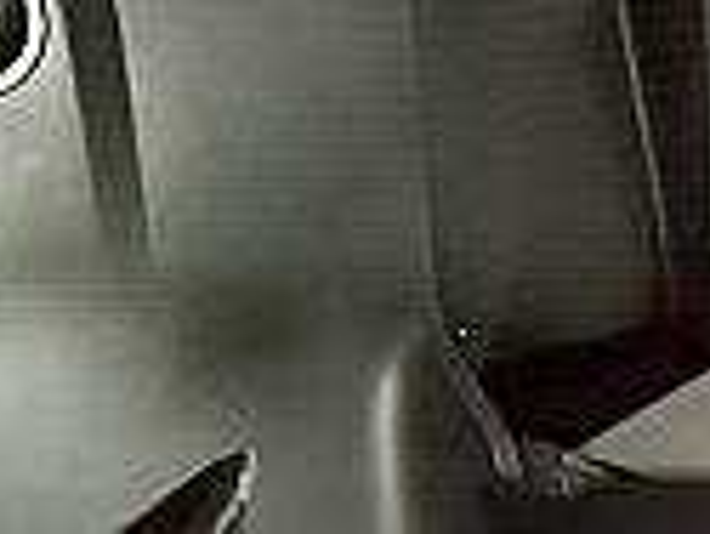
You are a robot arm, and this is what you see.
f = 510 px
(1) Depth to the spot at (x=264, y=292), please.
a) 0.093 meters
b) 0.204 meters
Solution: b
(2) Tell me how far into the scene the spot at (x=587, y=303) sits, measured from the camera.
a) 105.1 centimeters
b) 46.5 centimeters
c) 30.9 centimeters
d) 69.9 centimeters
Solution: c
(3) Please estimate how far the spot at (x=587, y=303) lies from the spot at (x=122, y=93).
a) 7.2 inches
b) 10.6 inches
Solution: b
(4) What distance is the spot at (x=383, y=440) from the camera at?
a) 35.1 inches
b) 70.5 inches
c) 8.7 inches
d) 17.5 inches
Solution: c
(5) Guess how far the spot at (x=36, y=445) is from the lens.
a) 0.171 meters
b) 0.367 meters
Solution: a
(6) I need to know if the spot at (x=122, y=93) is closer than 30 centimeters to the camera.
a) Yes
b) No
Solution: a
